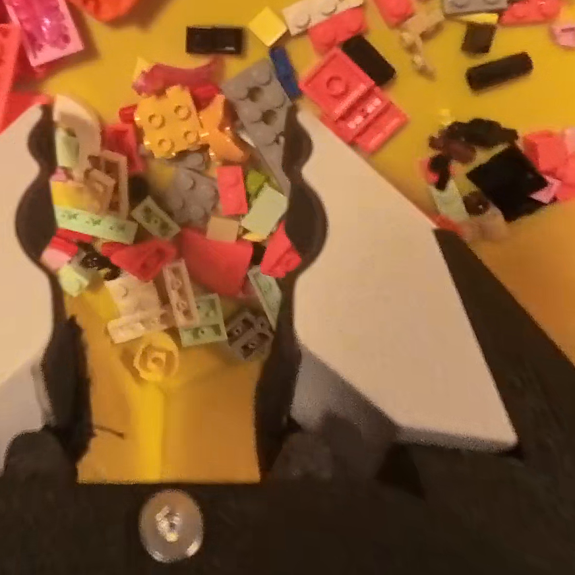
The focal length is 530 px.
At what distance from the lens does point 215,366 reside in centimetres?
20.9

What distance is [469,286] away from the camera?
9.1cm

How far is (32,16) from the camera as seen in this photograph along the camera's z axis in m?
0.122

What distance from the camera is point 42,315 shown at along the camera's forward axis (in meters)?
0.073

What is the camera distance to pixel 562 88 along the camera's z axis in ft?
0.572

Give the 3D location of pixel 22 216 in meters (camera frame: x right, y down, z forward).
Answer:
(-0.047, -0.012, 0.086)

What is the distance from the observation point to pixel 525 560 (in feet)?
0.212

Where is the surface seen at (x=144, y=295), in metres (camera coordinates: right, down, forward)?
(-0.051, 0.002, 0.182)

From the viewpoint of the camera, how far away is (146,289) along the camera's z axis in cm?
18.2

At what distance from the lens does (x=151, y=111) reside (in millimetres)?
141

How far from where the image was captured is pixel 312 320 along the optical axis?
8.1cm

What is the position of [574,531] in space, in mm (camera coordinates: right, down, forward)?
(27, 23, 68)
